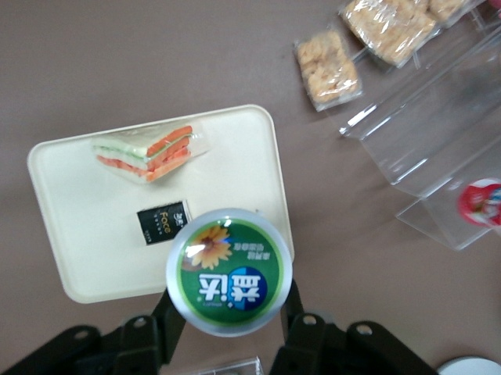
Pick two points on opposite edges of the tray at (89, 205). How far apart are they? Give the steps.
Real size ≈ 38.6 cm
Opposite edges: (46, 227), (282, 183)
Size in the image = √((282 − 46)² + (227 − 183)²) = 240 px
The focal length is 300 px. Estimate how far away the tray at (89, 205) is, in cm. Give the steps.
Distance from the camera = focal length × real size ÷ size in the image = 300 × 38.6 ÷ 240 = 48.2 cm
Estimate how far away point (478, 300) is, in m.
0.492
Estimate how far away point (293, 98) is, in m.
0.447
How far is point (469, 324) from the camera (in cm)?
49.9
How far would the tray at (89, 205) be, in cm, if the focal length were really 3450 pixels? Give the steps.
Distance from the camera = focal length × real size ÷ size in the image = 3450 × 38.6 ÷ 240 = 554.9 cm
